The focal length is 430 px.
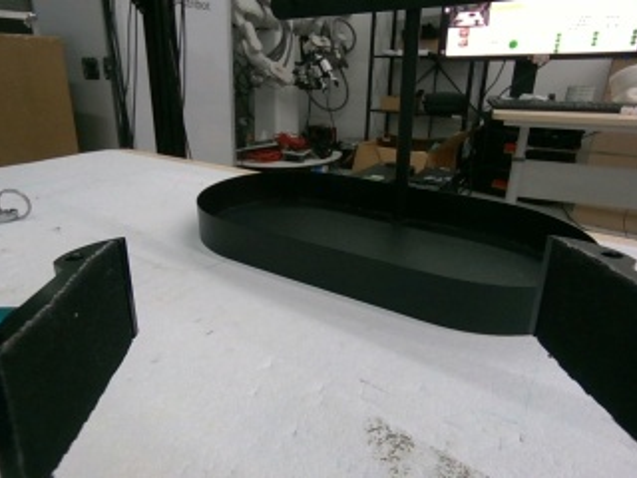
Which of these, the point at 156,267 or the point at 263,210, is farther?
the point at 263,210

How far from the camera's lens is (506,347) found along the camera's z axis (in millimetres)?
227

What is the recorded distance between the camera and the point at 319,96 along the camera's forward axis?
3575mm

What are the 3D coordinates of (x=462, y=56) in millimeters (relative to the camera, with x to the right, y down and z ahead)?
(522, -664, 1609)

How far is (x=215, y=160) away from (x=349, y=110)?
1.357 meters

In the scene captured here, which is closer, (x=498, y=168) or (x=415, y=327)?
(x=415, y=327)

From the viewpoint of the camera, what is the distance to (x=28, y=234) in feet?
1.141

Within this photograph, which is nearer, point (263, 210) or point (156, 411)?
point (156, 411)

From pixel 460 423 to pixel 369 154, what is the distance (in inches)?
103.41

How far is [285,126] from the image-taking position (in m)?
3.203

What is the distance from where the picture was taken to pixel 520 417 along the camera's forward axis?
183 mm

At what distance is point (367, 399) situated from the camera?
0.619 feet

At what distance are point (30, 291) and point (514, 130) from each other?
278.6cm

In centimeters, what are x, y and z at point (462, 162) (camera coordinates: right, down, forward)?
(92.7, -49.7, 287.1)

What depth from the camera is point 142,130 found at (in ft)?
5.739

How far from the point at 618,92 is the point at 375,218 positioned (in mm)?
1525

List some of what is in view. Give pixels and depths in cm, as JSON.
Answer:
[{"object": "black oval tray", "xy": [383, 247], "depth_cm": 33.9}]

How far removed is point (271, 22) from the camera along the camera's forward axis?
9.296ft
